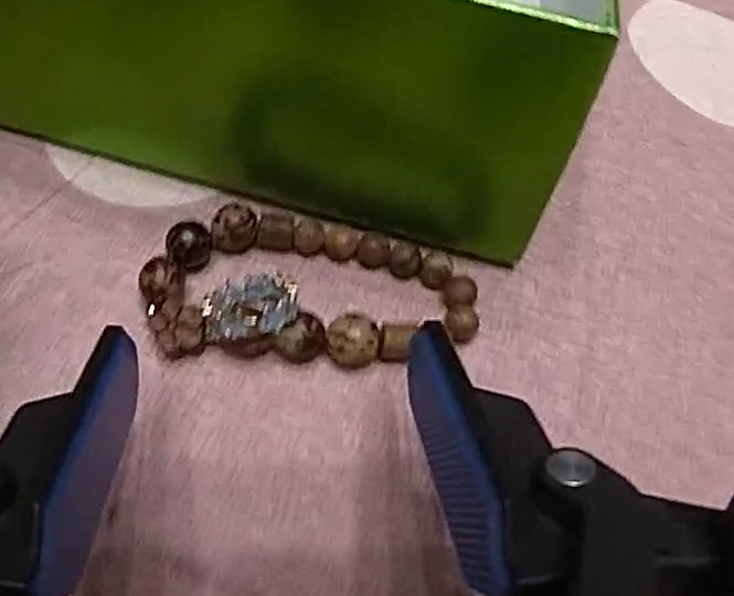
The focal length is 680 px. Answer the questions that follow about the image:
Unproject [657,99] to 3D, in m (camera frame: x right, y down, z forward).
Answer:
(0.100, -0.062, 0.208)

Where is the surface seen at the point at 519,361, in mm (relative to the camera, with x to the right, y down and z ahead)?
(36, 16, 158)

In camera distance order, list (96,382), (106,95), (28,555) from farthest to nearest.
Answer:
(106,95) > (96,382) > (28,555)

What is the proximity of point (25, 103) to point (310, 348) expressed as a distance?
101 mm

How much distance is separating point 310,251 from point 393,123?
0.042 metres

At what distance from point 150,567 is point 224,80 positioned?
10.4 cm

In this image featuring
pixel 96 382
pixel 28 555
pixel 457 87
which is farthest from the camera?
pixel 457 87

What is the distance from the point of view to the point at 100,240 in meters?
0.163

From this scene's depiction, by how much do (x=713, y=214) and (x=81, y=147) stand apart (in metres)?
0.185

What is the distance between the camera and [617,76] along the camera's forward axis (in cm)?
21.1

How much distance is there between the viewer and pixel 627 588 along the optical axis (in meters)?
0.065

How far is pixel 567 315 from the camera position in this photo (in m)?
0.166

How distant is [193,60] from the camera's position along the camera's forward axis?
13.3 centimetres

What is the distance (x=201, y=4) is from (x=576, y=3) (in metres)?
0.085

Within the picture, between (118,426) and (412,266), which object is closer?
(118,426)

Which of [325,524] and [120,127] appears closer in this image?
[325,524]

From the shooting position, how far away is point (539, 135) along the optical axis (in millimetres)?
129

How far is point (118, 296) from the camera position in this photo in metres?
0.156

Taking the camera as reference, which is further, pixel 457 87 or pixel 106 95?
pixel 106 95

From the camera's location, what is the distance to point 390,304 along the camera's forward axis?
162mm

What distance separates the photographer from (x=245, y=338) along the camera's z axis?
0.484ft

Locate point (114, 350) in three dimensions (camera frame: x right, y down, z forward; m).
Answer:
(-0.042, 0.010, 0.108)

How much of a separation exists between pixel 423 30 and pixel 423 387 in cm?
6.3
